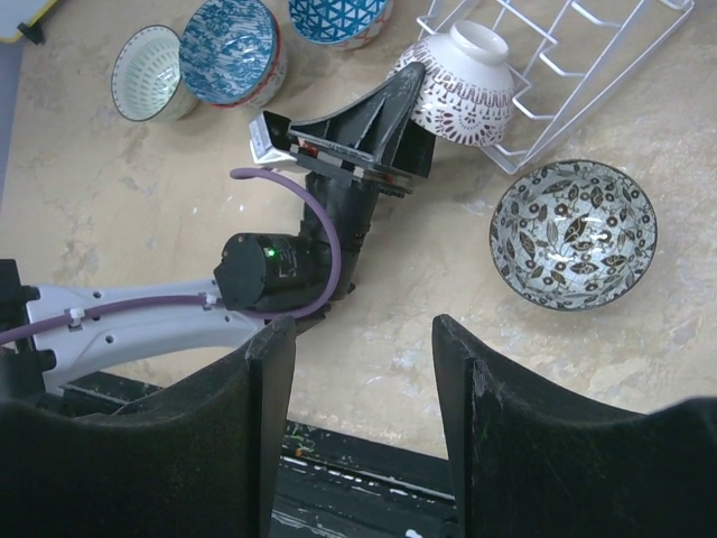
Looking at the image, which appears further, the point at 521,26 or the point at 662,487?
the point at 521,26

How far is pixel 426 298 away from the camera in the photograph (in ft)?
1.41

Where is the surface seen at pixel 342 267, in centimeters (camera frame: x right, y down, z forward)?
(-2.1, -0.7, 38.2)

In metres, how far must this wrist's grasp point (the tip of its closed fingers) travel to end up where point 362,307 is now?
0.30

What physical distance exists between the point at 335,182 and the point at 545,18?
259 mm

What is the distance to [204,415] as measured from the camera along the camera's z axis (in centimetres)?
6.8

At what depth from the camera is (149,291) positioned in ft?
1.08

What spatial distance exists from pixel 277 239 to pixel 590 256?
259 millimetres

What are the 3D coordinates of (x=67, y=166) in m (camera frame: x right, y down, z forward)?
(-0.445, -0.162, 0.648)

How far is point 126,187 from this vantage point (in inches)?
23.53

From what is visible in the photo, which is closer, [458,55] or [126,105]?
[458,55]

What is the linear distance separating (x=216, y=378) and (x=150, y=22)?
2.261 feet

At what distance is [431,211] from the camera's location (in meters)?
0.43

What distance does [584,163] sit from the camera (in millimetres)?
333

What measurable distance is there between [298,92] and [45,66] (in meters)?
0.48

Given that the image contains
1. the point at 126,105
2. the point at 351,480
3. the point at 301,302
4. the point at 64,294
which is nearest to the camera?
the point at 64,294

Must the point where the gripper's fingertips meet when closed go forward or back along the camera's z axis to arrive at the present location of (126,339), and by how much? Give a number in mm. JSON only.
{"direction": "forward", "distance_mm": 153}

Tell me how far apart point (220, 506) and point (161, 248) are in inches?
21.83

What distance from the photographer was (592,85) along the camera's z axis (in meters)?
0.39

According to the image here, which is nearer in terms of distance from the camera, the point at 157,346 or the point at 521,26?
the point at 157,346

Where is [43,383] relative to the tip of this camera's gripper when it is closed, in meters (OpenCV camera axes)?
(-0.191, 0.049, 0.108)

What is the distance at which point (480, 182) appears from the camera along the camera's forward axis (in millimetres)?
418

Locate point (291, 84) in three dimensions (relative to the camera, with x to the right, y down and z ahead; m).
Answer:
(-0.086, -0.220, 0.507)

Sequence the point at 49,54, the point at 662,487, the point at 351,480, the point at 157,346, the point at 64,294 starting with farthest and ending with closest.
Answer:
the point at 49,54, the point at 351,480, the point at 157,346, the point at 64,294, the point at 662,487

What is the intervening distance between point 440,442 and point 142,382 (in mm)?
387

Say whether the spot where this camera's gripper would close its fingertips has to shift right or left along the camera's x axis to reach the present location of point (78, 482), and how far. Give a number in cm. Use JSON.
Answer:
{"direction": "left", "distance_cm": 2.6}

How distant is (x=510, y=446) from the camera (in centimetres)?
7.1
